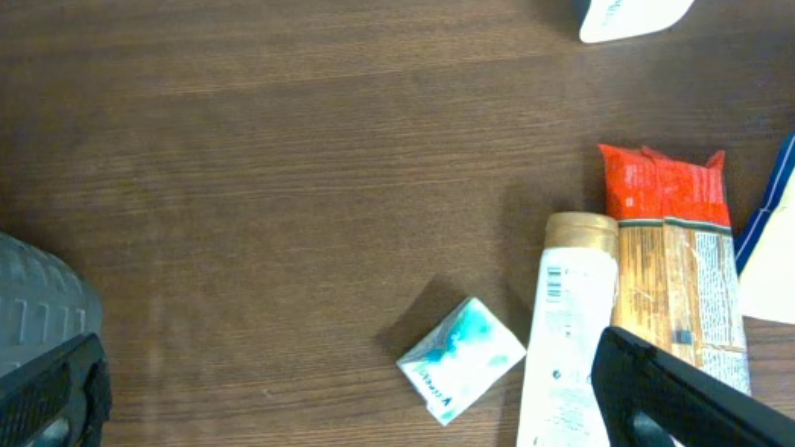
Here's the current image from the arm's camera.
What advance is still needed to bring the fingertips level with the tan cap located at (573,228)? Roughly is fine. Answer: 23 centimetres
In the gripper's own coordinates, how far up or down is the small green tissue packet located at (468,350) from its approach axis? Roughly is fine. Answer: 18 centimetres down
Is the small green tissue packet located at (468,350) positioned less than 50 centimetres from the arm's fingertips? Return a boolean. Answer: true
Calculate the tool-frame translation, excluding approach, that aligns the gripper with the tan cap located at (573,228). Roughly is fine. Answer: 16 centimetres right, 11 centimetres down
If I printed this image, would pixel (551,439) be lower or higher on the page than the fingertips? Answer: lower
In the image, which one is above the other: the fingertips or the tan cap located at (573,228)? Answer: the tan cap located at (573,228)
